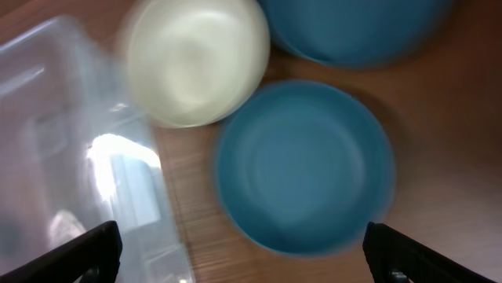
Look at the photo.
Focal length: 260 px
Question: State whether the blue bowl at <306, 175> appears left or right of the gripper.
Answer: right

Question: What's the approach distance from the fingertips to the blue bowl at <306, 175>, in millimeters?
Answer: 211

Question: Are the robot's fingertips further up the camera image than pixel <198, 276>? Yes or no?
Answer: Yes.

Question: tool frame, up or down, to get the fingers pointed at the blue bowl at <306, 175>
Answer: down

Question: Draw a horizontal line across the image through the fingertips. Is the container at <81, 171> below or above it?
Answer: Above.

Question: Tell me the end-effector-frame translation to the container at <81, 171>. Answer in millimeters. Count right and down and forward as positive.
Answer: -280, 150, 286

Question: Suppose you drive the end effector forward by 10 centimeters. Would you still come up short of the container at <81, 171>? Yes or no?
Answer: Yes.

